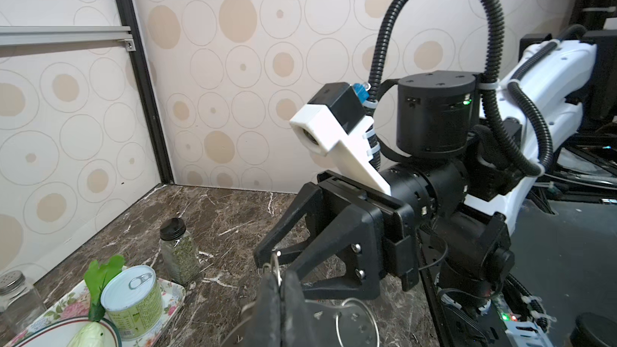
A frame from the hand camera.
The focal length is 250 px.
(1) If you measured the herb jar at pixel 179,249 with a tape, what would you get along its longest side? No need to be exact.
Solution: 11 centimetres.
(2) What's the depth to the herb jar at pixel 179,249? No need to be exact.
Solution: 44 centimetres.
